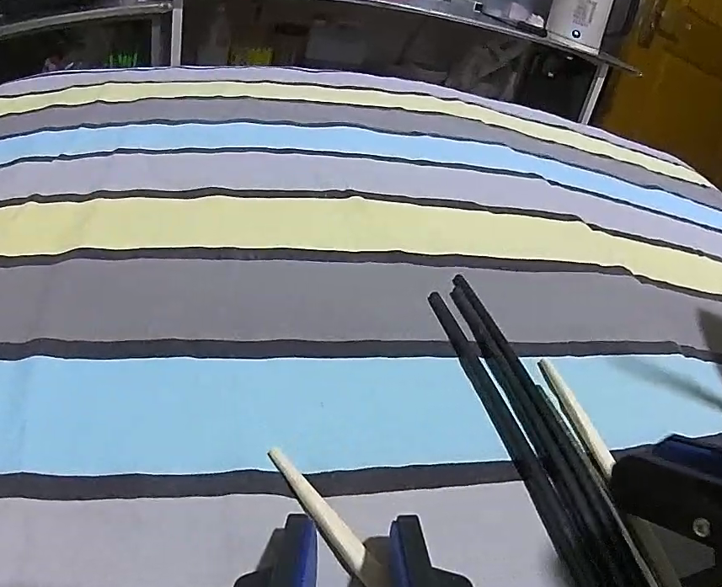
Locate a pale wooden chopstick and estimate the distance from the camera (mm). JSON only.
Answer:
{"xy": [314, 496], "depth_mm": 128}

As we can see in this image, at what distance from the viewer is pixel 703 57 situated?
48.06 inches

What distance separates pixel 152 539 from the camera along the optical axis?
0.361 feet

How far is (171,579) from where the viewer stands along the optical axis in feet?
0.338

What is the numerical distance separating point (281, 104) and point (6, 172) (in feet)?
0.636

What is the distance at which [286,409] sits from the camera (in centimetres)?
14.9

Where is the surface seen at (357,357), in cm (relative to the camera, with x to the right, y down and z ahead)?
(-0.1, 2.1, 17.1)

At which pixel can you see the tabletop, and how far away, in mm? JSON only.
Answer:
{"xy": [107, 313], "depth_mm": 167}

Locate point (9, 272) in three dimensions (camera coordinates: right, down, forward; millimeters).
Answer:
(-142, -16, 176)

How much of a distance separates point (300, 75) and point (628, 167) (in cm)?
30.5

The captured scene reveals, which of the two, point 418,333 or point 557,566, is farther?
point 418,333

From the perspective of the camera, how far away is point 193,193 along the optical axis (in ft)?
0.780

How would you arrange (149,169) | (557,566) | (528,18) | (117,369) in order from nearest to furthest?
(557,566) → (117,369) → (149,169) → (528,18)

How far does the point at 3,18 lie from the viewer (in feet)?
2.597

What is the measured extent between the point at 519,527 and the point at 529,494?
0.013 metres

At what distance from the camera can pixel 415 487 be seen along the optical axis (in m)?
0.136

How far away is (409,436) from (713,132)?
6.108 feet

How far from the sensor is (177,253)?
7.83 inches

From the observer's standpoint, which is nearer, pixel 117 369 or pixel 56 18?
pixel 117 369
